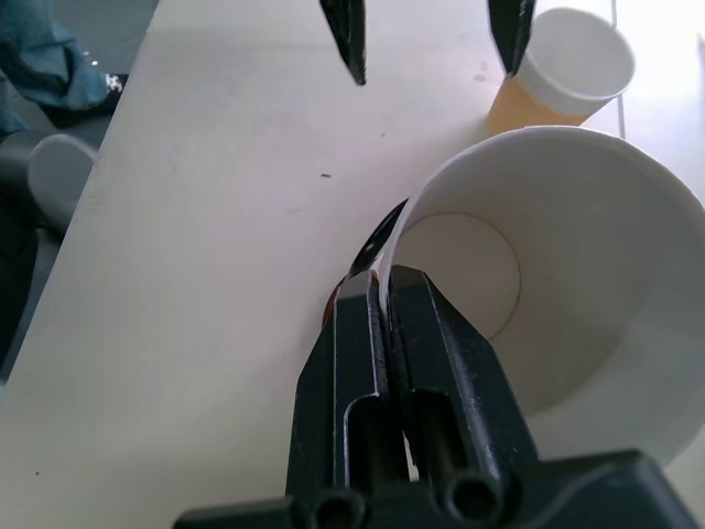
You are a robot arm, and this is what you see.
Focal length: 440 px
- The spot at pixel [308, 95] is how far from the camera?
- 32.9 centimetres.
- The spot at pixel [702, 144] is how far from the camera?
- 38.4 centimetres.
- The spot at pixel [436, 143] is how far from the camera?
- 33.7 centimetres.
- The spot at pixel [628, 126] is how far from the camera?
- 37.8 centimetres.
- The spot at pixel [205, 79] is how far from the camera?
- 31.9 centimetres.
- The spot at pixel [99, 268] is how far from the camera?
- 25.8 centimetres.
